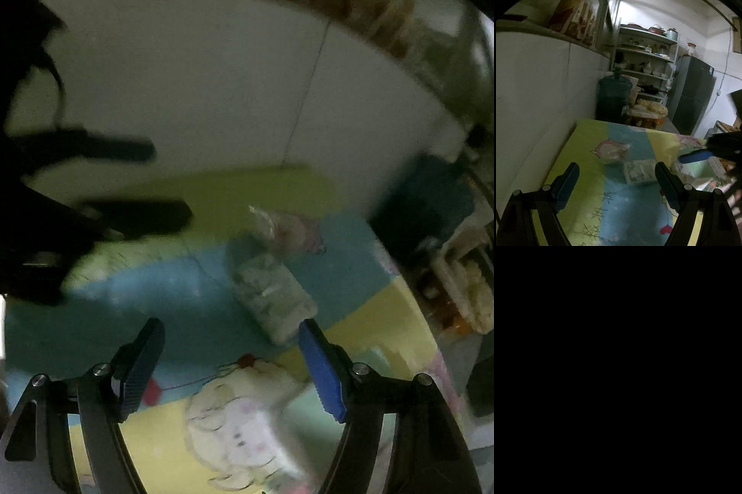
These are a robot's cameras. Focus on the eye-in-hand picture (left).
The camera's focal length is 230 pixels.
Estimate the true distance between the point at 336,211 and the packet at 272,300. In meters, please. roughly 0.20 meters
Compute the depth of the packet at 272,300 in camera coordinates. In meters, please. Roughly 0.19 meters.
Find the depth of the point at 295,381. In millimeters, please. The camera is 173 millimeters from the point at 295,381.
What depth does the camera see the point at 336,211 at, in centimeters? The depth is 33 centimeters.
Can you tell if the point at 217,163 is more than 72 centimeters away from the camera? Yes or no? no
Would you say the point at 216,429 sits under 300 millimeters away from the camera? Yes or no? yes
